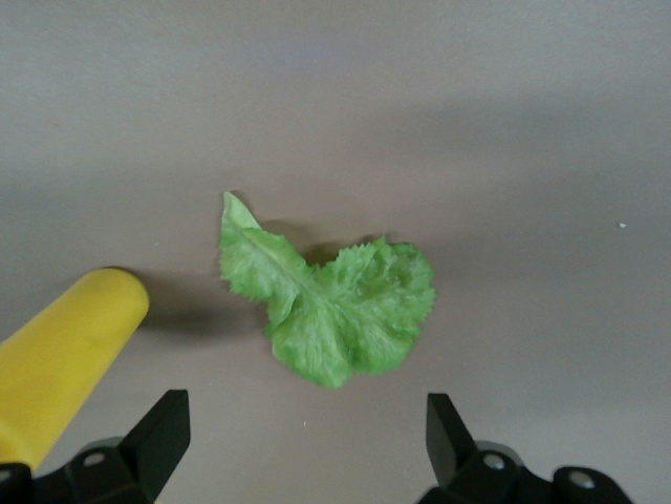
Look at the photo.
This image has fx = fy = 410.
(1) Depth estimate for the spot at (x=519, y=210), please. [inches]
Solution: ~10.9 in
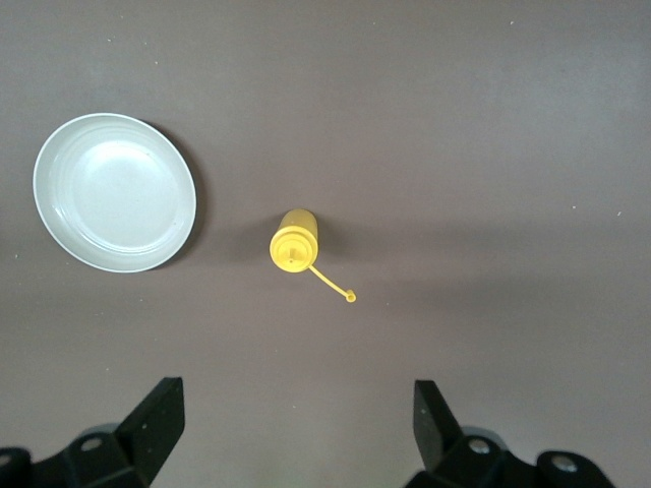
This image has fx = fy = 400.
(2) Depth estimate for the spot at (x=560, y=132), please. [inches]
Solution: ~19.9 in
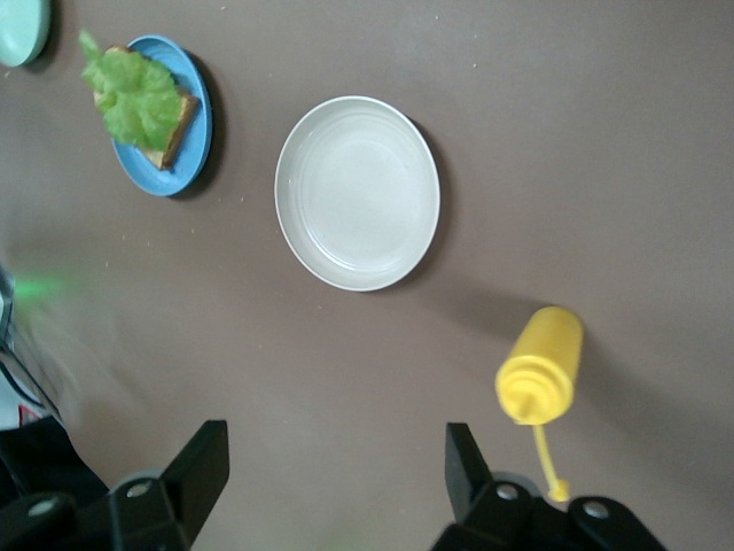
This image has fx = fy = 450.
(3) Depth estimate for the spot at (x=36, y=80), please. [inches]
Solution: ~28.8 in
